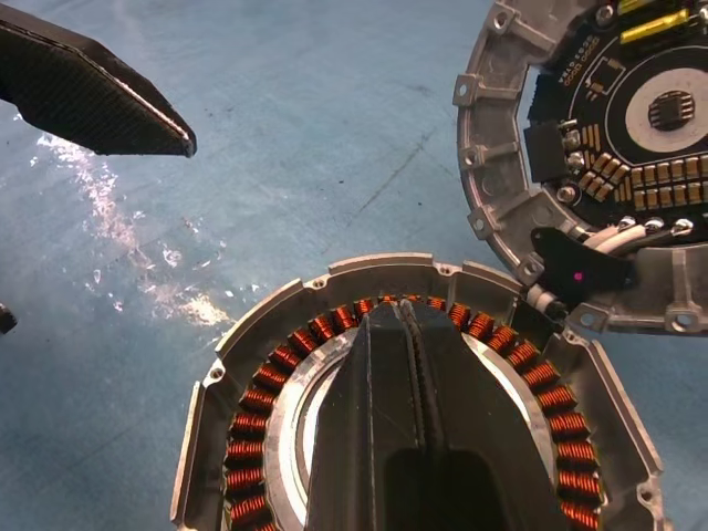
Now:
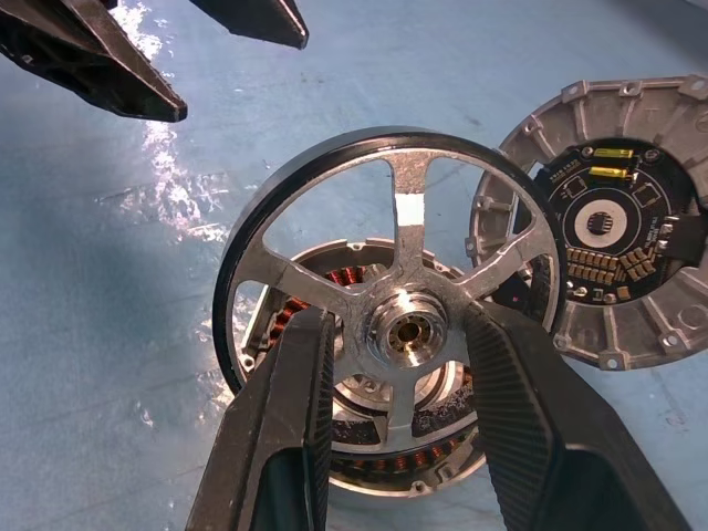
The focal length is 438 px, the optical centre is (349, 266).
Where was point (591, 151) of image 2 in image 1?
[611, 10]
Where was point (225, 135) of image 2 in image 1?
[128, 205]
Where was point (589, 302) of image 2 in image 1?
[704, 239]
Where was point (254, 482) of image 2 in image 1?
on the gripper
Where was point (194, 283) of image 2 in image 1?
[121, 413]
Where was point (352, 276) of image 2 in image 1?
[326, 327]
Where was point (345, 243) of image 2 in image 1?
[301, 285]
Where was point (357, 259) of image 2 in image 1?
[326, 299]
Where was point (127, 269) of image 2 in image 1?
[23, 426]
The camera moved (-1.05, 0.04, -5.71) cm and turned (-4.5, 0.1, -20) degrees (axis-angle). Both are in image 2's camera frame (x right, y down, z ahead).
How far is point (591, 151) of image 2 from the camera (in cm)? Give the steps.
Same point in image 1: (611, 10)
Lens distortion: small
Without the rotation = (611, 10) rotated by (4.5, -0.1, 20) degrees = (702, 75)
Disparity in x = 702 - 591 = 111 px
Pixels from centre = 702 - 349 = 353 px
Depth = (focal length * move right - pixels from centre * move ahead) / disparity = (438 * (-1.05) - 353 * (-5.71)) / 111 = (-459.9 - (-2015.63)) / 111 = 1555.73 / 111 = 14.0 cm
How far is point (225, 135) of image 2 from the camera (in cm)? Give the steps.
Same point in image 1: (128, 205)
Lens distortion: small
Without the rotation = (128, 205) rotated by (4.5, -0.1, 20) degrees = (163, 96)
Disparity in x = 163 - 225 = -62 px
Pixels from centre = 163 - 349 = -186 px
Depth = (focal length * move right - pixels from centre * move ahead) / disparity = (438 * (-1.05) - (-186) * (-5.71)) / (-62) = (-459.9 - 1062.06) / (-62) = -1521.96 / (-62) = 24.5 cm
